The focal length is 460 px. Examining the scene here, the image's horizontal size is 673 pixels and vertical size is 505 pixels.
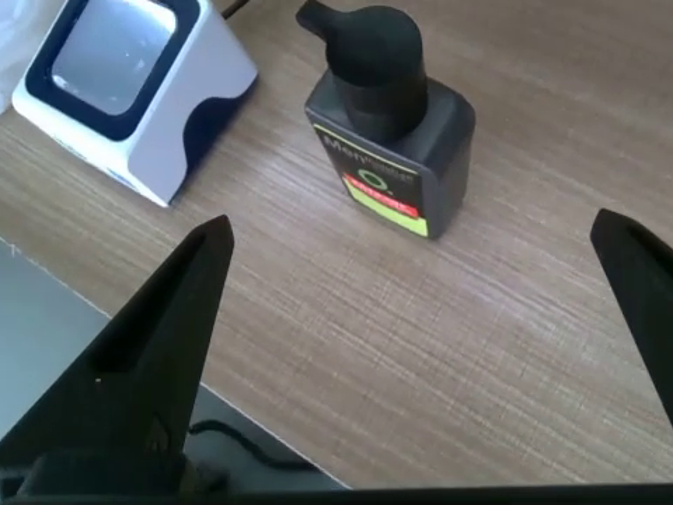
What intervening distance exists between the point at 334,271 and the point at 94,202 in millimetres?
175

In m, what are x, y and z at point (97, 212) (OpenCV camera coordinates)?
(-0.159, -0.027, 0.319)

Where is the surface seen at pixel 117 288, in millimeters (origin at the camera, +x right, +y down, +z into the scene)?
(-138, 23, 301)

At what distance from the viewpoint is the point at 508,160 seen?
0.265 m

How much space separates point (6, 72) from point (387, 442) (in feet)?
1.146

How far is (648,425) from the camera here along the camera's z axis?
21.5cm

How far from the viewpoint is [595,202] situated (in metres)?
0.248

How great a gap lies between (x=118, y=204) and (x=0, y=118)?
128mm

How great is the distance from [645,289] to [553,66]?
0.232 metres

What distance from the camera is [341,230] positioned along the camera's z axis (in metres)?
0.278

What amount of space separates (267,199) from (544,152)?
0.172m

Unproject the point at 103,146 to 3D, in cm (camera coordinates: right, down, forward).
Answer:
(-12.6, -5.8, 26.0)

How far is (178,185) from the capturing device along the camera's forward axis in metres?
0.300

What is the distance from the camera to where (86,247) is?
314 millimetres

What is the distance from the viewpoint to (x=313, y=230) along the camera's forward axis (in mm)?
281

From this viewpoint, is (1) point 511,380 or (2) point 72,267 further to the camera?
(2) point 72,267

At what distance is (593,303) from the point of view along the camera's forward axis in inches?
9.26

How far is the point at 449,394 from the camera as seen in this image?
24.1 centimetres

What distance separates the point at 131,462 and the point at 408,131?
148 mm
